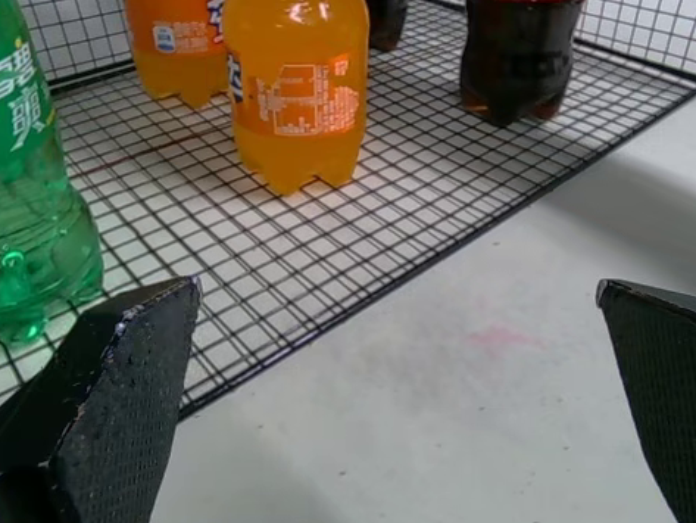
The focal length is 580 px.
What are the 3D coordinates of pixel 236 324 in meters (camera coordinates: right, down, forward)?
(-0.040, 0.022, 0.206)

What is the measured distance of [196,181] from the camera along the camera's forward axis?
27.5 cm

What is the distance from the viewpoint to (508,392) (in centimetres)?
18.7

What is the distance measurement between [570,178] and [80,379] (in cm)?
26.4

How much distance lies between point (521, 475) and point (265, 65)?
0.172 meters

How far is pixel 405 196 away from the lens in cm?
26.8

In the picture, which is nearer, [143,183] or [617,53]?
[143,183]

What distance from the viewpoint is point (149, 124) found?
315mm

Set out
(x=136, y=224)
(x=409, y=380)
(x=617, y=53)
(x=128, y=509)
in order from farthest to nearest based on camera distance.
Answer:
1. (x=617, y=53)
2. (x=136, y=224)
3. (x=409, y=380)
4. (x=128, y=509)

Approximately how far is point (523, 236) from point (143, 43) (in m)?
0.214

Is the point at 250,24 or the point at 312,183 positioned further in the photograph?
the point at 312,183

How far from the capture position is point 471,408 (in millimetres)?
183

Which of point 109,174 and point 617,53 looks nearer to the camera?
point 109,174

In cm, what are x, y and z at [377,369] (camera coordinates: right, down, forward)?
(1.0, 3.6, 19.3)

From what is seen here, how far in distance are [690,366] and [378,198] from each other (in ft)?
0.652

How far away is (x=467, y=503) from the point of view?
160 mm

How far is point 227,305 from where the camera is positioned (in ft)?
0.702

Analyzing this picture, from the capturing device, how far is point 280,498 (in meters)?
0.160

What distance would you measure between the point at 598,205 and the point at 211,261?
174mm

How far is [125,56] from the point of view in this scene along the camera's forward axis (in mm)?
367

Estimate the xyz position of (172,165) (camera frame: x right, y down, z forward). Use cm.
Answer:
(-8.6, -4.7, 28.6)

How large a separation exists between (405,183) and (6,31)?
0.173 metres

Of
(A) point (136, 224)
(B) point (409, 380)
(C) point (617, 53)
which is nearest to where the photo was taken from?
(B) point (409, 380)
